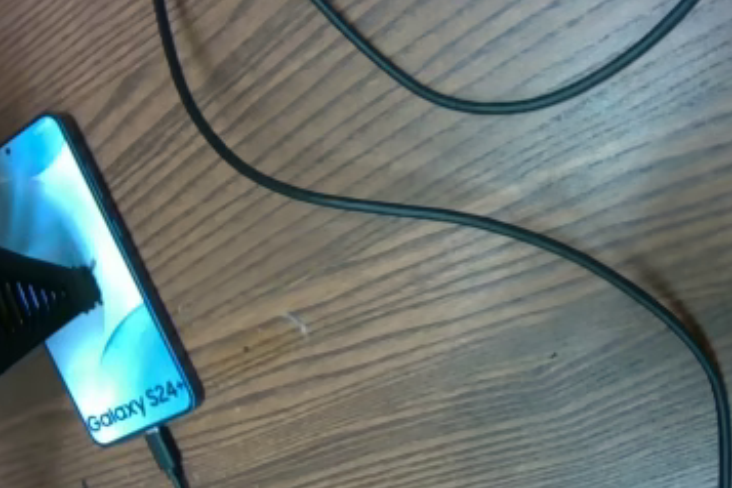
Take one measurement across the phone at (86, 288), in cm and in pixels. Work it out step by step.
Physical size ≈ 15.5 cm
Endpoints: (13, 139), (154, 426)
Size in pixels = √((154 - 13)² + (426 - 139)²) = 320 px
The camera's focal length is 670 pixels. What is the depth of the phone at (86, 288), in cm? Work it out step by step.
Distance = focal length · physical size / size in pixels = 670 · 15.5 / 320 = 32.5 cm
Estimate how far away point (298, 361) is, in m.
0.308
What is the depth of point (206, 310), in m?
0.318
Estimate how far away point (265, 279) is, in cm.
30.4
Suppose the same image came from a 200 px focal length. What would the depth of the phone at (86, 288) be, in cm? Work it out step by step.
Distance = focal length · physical size / size in pixels = 200 · 15.5 / 320 = 9.7 cm
